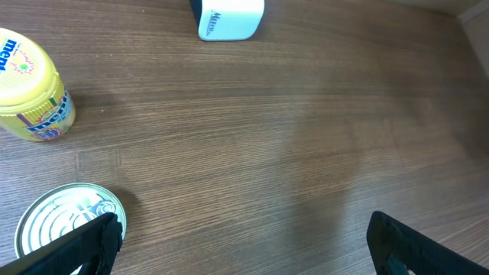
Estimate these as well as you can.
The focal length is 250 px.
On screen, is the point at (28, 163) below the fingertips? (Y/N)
N.

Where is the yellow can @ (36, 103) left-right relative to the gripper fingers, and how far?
From here, 147 millimeters left.

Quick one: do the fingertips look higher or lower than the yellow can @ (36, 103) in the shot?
The fingertips are lower in the shot.

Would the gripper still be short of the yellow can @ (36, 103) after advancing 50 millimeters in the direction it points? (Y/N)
Y

